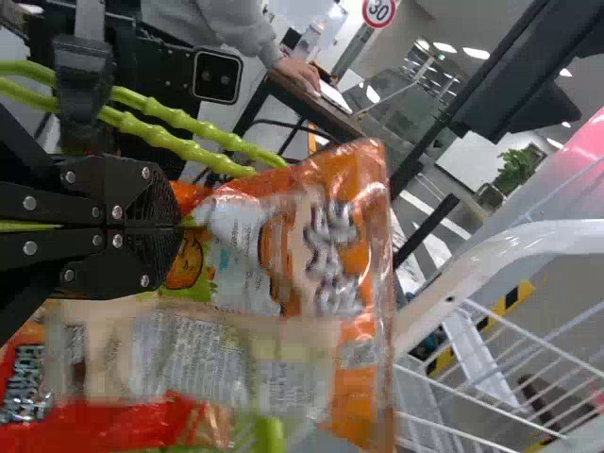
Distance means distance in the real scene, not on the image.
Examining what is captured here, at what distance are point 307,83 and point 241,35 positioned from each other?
23.8cm

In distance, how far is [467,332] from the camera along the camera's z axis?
1.694m

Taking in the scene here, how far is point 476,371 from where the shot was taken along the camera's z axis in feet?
4.758

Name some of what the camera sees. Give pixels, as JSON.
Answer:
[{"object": "round sign", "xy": [379, 11]}]

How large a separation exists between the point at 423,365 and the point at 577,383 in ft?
2.323

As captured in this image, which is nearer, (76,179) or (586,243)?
(76,179)

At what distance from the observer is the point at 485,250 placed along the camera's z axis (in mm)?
220

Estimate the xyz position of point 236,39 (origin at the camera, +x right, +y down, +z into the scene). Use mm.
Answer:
(-207, -553, 1100)

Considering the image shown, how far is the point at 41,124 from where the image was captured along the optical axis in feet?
5.967

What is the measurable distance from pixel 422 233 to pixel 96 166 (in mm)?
1870

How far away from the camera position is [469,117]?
1544mm

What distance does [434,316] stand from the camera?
23.4cm

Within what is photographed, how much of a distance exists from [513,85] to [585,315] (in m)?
0.901

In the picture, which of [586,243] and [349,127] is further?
[349,127]

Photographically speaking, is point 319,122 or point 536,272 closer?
point 319,122

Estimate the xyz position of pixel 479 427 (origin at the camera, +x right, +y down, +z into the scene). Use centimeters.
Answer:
(72.7, 85.5, 154.1)

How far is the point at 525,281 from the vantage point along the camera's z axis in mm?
1768

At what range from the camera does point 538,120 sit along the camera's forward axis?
5.003ft
